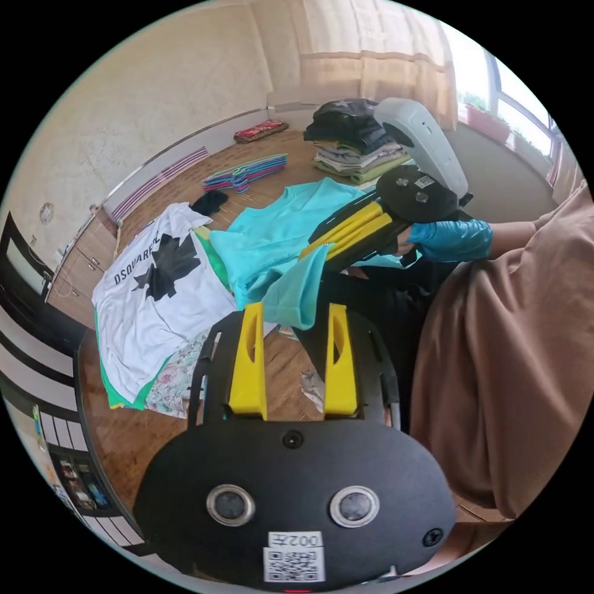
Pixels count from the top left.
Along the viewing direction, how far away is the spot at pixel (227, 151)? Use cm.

Maybe 144.6 cm.

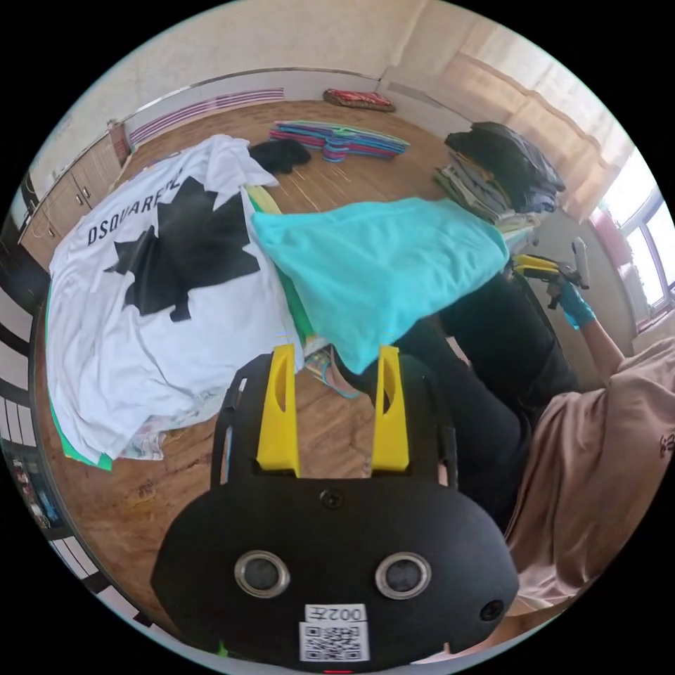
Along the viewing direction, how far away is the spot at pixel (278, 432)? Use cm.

Maybe 7.0 cm.

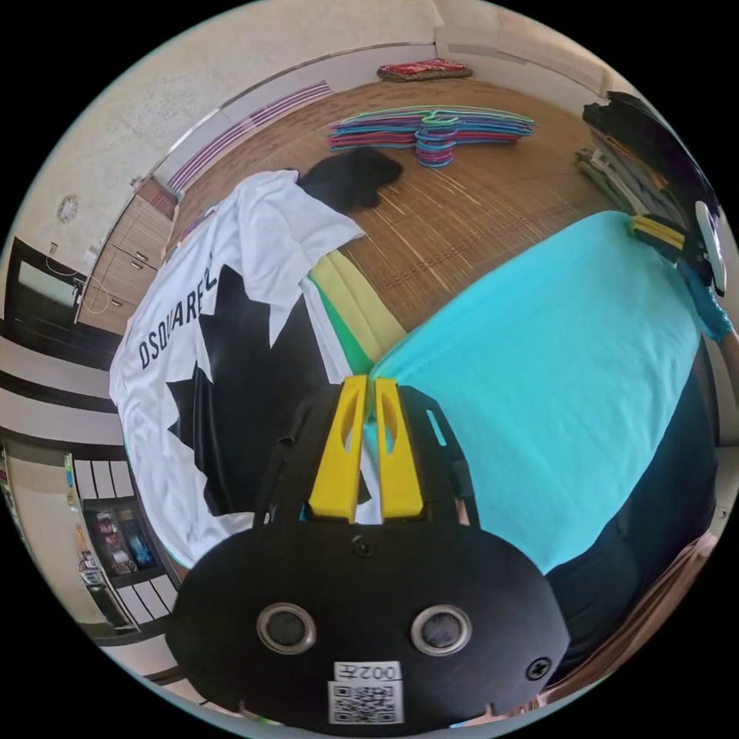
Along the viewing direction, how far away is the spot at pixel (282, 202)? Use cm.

Maybe 24.0 cm.

